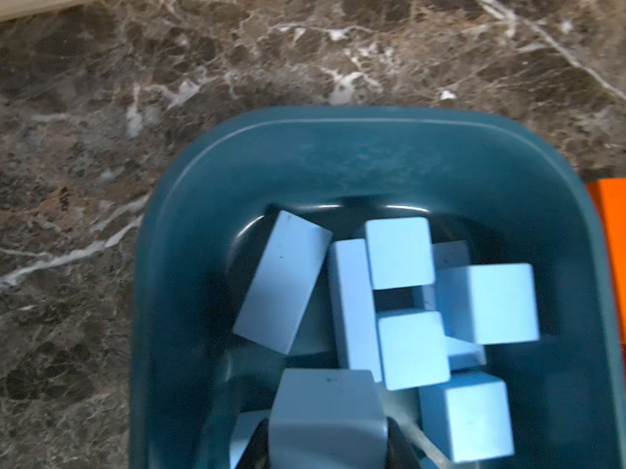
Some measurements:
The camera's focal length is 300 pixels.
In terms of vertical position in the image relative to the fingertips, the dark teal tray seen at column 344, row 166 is further up.
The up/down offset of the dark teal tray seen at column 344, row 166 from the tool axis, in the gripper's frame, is 62 millimeters up.
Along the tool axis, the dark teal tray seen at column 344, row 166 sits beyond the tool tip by 77 millimeters.
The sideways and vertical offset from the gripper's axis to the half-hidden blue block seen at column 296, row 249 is 12 millimeters to the left and 26 millimeters up.
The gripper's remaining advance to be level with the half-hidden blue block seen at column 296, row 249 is 71 millimeters.
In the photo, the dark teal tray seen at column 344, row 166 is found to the right of the gripper.
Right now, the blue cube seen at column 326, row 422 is 22 millimeters from the gripper tips.
